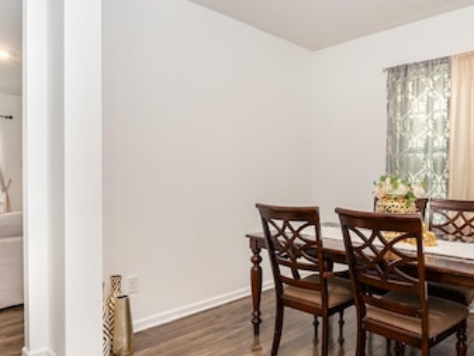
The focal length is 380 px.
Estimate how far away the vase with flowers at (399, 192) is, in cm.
234.6
